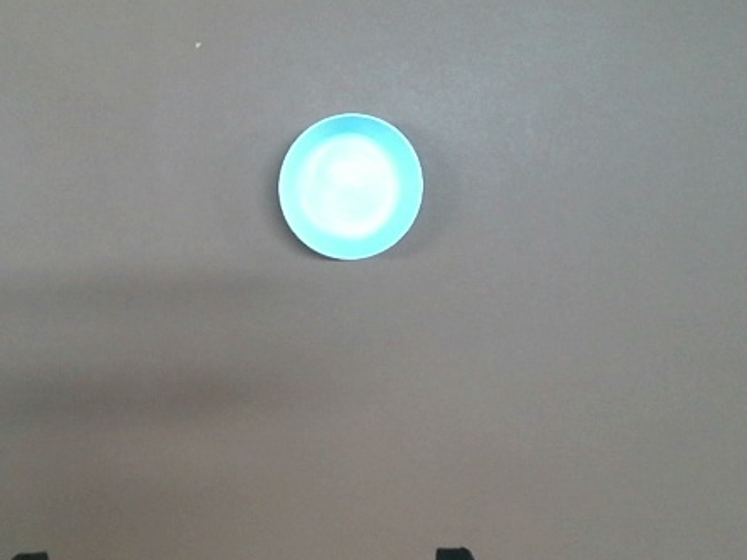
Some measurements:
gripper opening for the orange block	Not in this picture
pixel of the blue bowl	(351, 184)
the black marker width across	Not in frame
